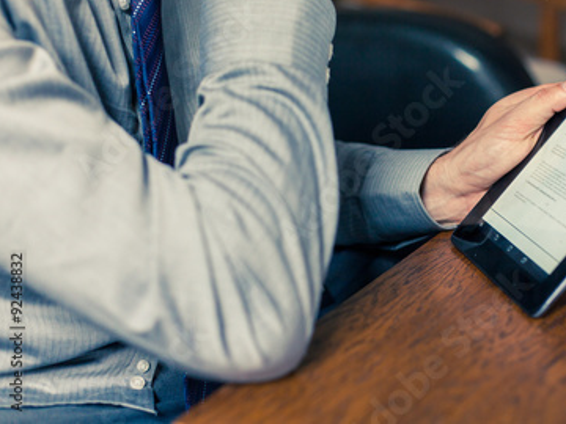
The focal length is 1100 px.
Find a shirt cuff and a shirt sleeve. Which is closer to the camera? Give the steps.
Shirt cuff: at (268, 22), depth ≈ 81.4 cm
Shirt sleeve: at (382, 193), depth ≈ 104.0 cm
Compare the depths: 81.4 < 104.0
Closer: shirt cuff
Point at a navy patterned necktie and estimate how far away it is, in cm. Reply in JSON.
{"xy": [151, 66], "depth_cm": 92.7}
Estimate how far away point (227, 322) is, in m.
0.75
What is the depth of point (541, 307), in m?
0.82
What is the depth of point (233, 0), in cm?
82.9
